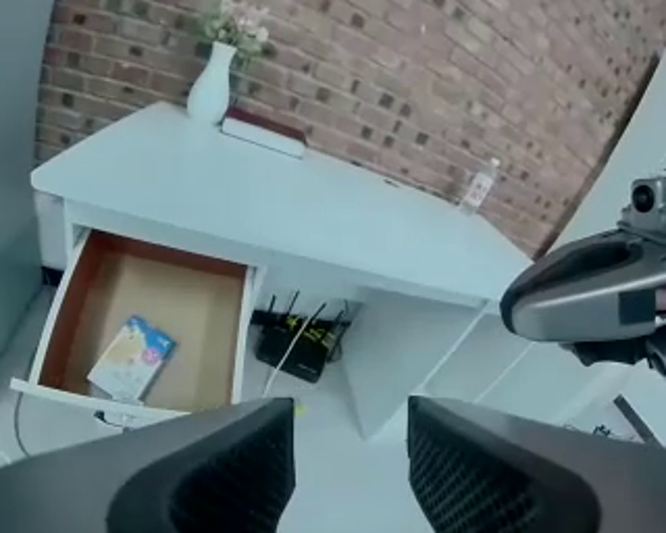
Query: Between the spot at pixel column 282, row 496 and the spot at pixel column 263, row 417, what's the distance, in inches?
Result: about 1.4 in
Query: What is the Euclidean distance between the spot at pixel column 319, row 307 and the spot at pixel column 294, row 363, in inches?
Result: about 9.8 in
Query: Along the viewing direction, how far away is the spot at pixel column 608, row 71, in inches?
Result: about 38.9 in
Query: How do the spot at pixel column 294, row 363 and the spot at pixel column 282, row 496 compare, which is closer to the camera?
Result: the spot at pixel column 282, row 496
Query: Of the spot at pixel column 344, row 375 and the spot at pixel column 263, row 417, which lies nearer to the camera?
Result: the spot at pixel column 263, row 417
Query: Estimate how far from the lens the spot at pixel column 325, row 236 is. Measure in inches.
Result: about 21.4 in
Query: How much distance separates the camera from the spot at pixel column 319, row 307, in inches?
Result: about 51.1 in
